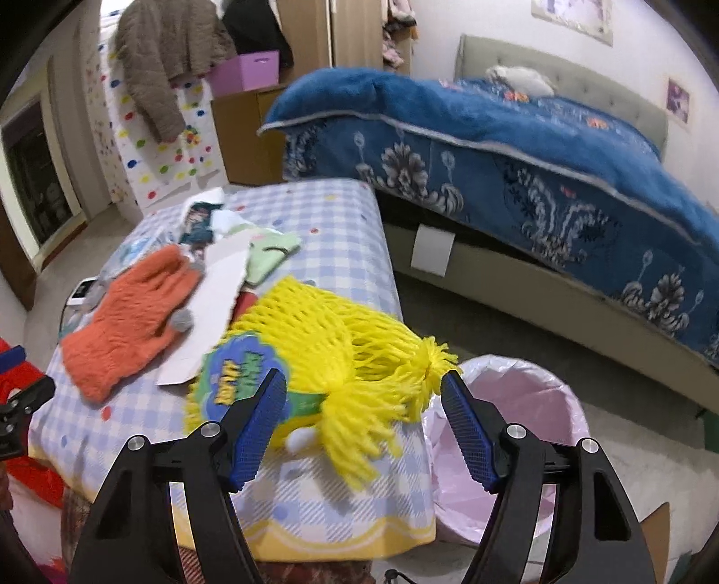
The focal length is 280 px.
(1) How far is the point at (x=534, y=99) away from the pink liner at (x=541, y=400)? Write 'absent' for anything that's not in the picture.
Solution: Going straight from the point at (x=534, y=99) to the pink liner at (x=541, y=400) covers 1842 mm.
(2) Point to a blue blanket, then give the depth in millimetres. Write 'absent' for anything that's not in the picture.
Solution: (x=517, y=153), 331 mm
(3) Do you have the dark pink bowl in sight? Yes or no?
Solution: no
